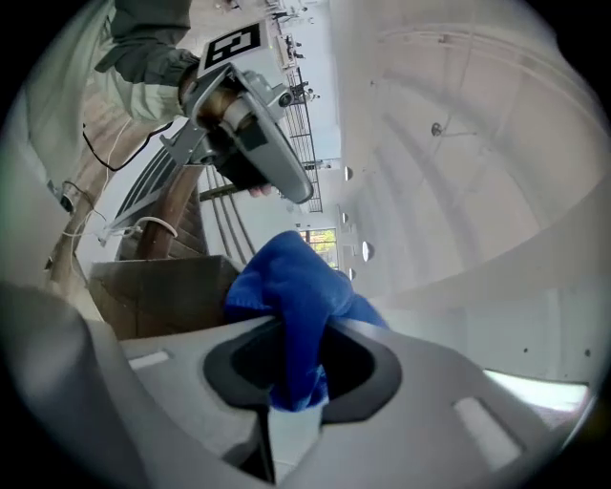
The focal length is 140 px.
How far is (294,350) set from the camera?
8.0 centimetres

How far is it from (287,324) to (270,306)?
18mm

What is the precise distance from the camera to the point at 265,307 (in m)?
0.10

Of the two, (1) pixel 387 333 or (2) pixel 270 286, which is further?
(2) pixel 270 286

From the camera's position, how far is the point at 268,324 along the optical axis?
7.9cm

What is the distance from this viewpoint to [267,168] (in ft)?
0.36

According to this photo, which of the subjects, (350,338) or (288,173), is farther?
(288,173)

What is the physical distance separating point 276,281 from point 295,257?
22mm

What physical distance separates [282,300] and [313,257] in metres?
0.04

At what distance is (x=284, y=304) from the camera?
0.297ft

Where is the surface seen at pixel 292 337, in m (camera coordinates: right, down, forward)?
(-0.008, 0.059, 0.082)

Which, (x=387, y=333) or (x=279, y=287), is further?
(x=279, y=287)

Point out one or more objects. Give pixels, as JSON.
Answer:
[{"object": "tabletop", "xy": [161, 296]}]

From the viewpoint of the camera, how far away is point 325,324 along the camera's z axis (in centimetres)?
8.4

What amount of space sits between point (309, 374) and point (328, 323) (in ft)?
0.14

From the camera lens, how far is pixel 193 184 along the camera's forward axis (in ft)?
1.08

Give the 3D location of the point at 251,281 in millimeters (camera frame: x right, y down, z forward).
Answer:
(-41, 28, 103)

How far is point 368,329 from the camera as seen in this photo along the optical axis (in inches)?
2.87
